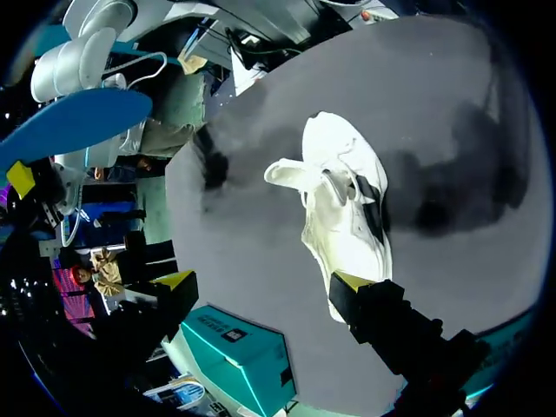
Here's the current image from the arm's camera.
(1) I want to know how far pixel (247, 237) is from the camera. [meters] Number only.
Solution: 0.429
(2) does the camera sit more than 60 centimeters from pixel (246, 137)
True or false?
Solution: False.
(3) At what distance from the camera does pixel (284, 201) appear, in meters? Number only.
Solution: 0.354
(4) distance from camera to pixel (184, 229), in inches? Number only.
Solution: 26.1
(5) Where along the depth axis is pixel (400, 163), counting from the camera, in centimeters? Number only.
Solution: 21.6
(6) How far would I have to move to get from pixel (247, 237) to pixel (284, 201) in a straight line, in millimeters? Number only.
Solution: 139
